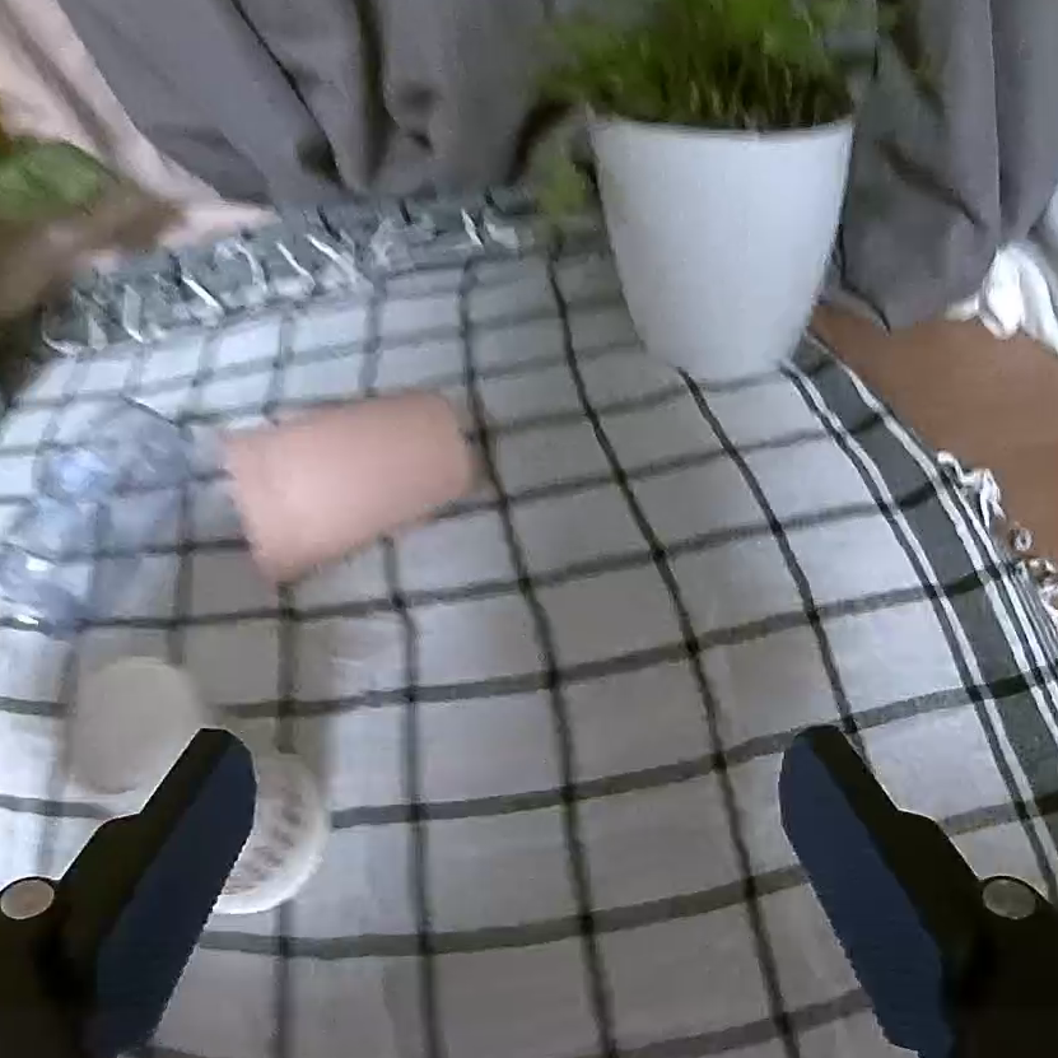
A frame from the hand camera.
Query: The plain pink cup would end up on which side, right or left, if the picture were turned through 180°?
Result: Right
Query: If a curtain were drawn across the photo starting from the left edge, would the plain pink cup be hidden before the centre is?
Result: Yes
